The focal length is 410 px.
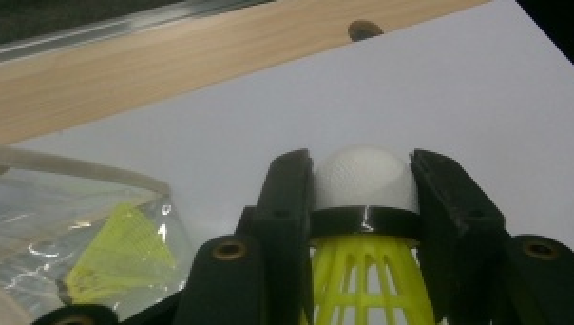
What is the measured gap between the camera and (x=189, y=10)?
1332mm

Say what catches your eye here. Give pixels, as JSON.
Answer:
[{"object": "yellow shuttlecock", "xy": [365, 310]}]

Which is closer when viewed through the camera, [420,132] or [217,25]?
[420,132]

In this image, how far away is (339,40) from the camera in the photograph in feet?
1.638

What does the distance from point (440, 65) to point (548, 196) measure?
0.192 meters

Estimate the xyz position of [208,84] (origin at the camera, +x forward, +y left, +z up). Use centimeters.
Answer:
(43.5, 8.1, 8.1)

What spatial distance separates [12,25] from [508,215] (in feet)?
4.385

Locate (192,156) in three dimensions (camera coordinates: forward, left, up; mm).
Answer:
(370, 82, 5)

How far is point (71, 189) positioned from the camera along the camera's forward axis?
335 millimetres

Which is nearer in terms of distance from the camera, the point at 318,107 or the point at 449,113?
the point at 318,107

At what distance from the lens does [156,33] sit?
45.2 cm

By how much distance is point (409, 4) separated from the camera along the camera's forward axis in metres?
0.555

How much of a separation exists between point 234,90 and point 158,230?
15.5 centimetres

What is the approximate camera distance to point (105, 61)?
42.4cm

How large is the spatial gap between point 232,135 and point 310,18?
0.694ft

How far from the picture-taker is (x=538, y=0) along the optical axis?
100.2 centimetres

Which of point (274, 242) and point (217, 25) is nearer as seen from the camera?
point (274, 242)

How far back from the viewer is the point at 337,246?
0.086 metres
